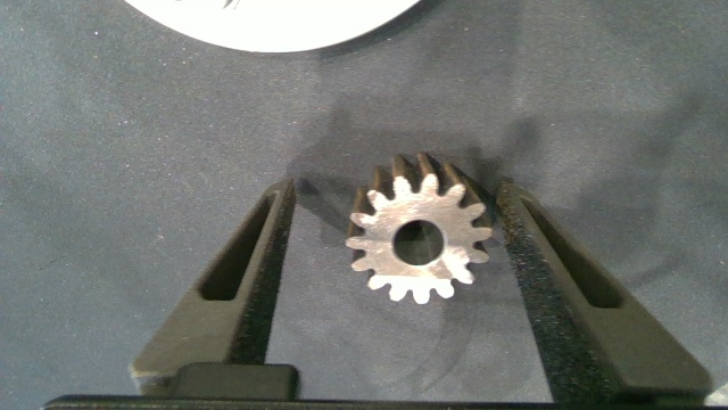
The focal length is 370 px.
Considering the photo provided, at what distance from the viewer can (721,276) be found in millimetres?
136

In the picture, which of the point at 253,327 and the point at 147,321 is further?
the point at 147,321

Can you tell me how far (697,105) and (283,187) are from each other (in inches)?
5.18

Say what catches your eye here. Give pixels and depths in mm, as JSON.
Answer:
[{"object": "loose silvery toothed metal gear", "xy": [416, 242], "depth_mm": 116}]

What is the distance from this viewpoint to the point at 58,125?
0.124 metres

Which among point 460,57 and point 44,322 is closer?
point 460,57

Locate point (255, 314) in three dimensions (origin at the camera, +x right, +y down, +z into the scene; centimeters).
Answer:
(-2.3, 2.3, 7.8)

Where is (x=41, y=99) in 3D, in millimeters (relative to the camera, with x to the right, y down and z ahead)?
(-107, -35, 121)

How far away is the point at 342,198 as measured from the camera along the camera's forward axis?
5.12 inches

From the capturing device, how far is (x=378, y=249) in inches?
4.18

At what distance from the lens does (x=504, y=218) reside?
117 mm

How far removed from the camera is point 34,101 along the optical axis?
0.398ft

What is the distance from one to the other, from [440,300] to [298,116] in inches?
3.43

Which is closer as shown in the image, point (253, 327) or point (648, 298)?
point (253, 327)

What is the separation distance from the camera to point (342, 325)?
15.0 centimetres

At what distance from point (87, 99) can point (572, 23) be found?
154mm

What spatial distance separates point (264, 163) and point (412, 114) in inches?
2.06

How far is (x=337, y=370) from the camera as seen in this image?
0.523ft
